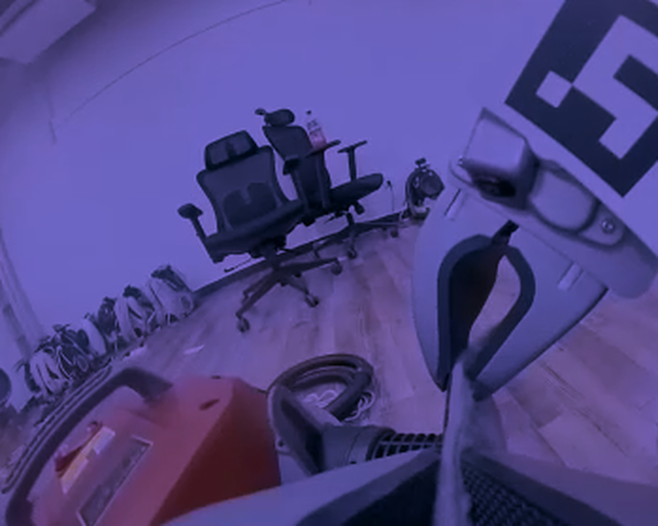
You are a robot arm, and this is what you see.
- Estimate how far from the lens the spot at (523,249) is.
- Around 0.110 metres
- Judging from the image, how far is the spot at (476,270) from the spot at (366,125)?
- Around 2.527 metres
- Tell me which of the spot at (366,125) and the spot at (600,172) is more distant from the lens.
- The spot at (366,125)
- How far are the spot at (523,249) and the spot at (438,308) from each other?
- Around 0.058 metres
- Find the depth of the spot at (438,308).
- Around 0.148 metres
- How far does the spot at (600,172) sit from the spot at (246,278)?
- Around 2.768 metres
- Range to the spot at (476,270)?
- Around 0.149 metres
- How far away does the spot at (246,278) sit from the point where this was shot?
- Around 2.702 metres
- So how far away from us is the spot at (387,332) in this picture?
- Around 0.938 metres
